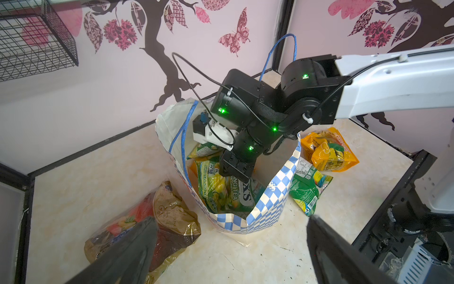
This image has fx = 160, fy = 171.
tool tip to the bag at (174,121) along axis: 26.9 cm
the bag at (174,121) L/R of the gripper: left
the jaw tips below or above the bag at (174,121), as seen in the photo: below
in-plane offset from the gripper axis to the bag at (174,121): left 12.2 cm; down 4.6 cm
